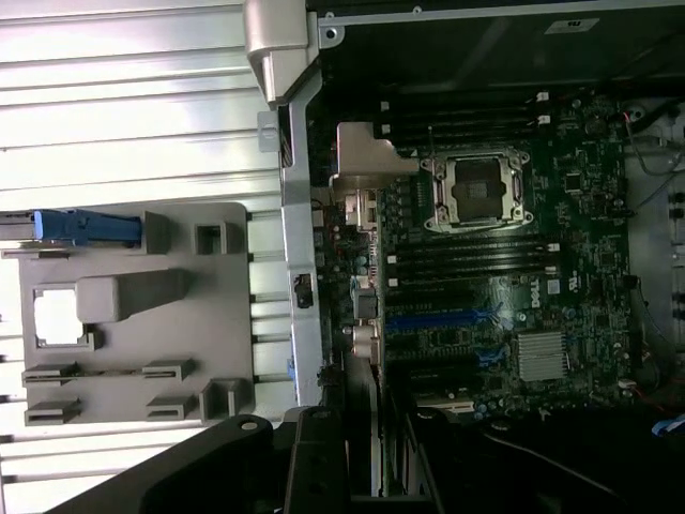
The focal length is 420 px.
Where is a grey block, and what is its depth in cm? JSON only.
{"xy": [110, 299], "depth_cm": 26.2}
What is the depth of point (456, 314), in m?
0.392
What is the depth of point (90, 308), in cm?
26.2
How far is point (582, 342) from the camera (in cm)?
39.7
